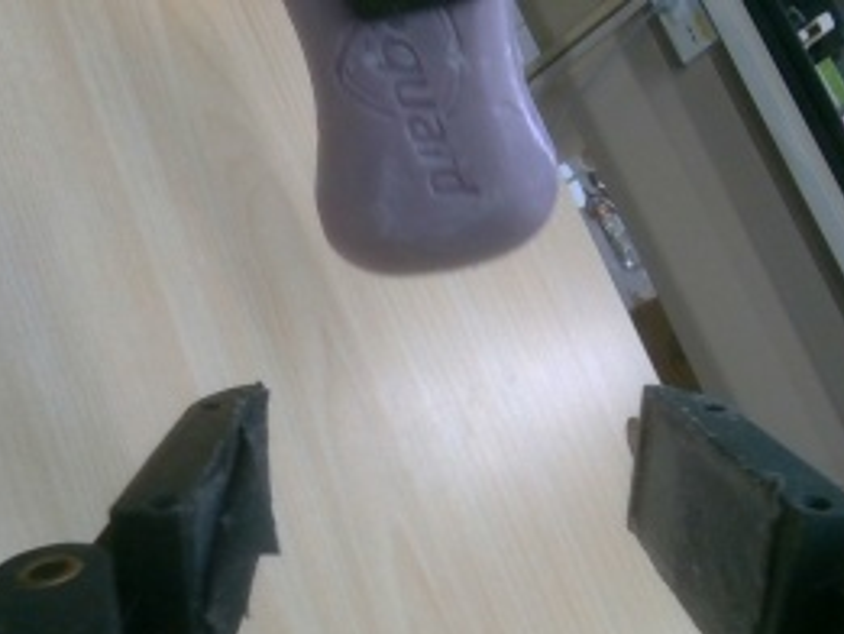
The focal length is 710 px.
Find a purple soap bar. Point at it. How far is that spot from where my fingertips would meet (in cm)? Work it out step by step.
Where the fingertips would meet: at (442, 428), depth ≈ 11.2 cm
Purple soap bar: at (438, 185), depth ≈ 13.0 cm
Forward = object depth - fingertip depth = 13.0 - 11.2 = 1.8 cm
Right of the fingertips ≈ 0.1 cm
Down from the fingertips ≈ -4.4 cm
Distance = √(forward² + right² + down²) = √(1.8² + 0.1² + (-4.4)²) = 4.8 cm
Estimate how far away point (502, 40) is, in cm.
12.8
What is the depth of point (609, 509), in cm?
41.6
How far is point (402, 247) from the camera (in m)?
0.133
